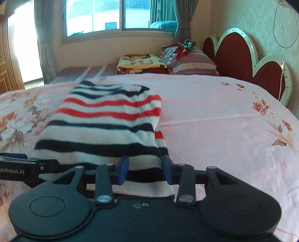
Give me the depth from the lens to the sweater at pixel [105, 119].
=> Its depth is about 21.9 cm.
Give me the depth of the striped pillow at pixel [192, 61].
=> Its depth is about 109.7 cm.
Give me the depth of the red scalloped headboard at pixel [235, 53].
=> Its depth is about 99.8 cm.
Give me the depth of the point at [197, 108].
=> Its depth is about 32.1 cm.
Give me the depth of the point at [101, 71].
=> Its depth is about 140.2 cm.
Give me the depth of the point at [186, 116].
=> Its depth is about 29.4 cm.
